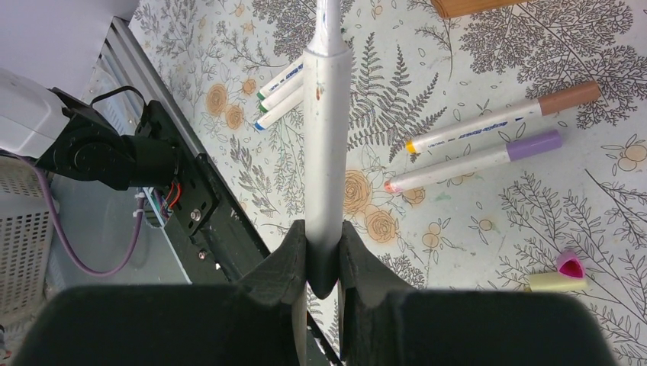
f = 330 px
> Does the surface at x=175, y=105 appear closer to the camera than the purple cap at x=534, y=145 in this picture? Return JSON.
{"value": false}
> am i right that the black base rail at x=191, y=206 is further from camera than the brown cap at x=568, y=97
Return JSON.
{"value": true}
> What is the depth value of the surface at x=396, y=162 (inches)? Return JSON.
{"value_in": 10.8}
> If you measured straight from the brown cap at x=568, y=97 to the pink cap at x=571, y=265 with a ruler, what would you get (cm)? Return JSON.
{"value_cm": 10.2}
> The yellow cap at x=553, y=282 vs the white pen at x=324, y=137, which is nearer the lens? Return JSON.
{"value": "white pen"}
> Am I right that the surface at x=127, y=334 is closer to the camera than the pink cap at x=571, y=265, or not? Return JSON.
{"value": true}
